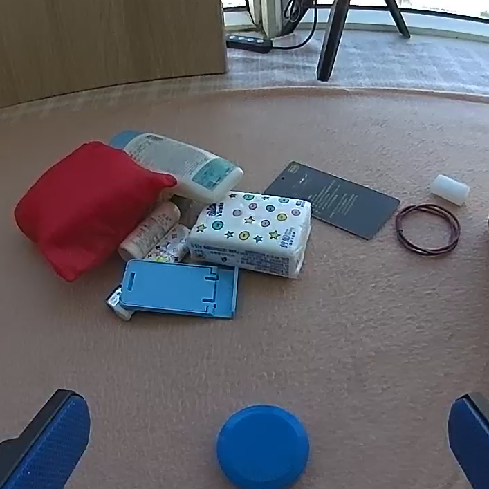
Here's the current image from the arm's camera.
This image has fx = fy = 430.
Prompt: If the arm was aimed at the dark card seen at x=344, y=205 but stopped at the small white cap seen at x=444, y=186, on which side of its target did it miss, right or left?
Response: right

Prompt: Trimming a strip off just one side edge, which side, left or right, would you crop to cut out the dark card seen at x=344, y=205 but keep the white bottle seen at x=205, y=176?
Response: right

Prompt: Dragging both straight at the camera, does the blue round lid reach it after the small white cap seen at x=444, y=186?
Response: no

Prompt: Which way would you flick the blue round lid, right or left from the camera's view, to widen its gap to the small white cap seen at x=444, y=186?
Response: left

